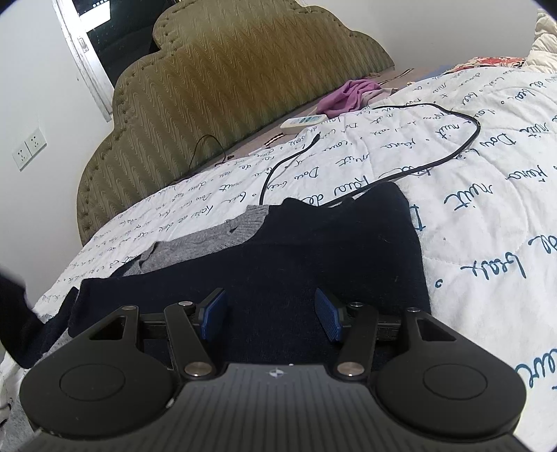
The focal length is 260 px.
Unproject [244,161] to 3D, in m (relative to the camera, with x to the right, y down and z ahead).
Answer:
(-0.059, -0.137, 0.484)

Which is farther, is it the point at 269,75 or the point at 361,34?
the point at 361,34

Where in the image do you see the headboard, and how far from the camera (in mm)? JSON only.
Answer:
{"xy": [226, 80], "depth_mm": 953}

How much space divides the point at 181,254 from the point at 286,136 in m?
0.58

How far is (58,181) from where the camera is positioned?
742mm

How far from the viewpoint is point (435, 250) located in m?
0.13

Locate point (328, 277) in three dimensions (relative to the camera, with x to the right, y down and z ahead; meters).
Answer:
(0.028, 0.024, 0.135)

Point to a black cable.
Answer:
[436,163]

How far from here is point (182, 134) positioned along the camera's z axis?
930 mm

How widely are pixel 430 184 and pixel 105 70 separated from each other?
1.24m

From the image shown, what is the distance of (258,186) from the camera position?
0.34 m

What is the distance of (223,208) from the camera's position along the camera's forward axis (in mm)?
334

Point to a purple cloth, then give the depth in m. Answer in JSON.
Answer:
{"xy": [348, 96], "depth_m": 0.666}

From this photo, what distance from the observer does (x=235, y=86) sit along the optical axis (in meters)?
0.98

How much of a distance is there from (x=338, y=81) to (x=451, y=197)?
1.38m

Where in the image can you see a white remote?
[303, 122]

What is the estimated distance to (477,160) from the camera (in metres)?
0.16

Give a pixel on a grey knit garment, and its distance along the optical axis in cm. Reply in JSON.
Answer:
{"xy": [209, 243], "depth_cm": 26.2}

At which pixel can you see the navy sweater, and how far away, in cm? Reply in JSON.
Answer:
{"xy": [313, 257], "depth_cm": 15.1}

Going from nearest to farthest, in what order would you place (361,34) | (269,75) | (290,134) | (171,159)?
(290,134)
(171,159)
(269,75)
(361,34)

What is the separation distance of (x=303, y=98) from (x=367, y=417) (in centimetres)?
132.8

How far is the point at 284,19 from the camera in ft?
3.26

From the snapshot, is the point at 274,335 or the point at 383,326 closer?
the point at 383,326
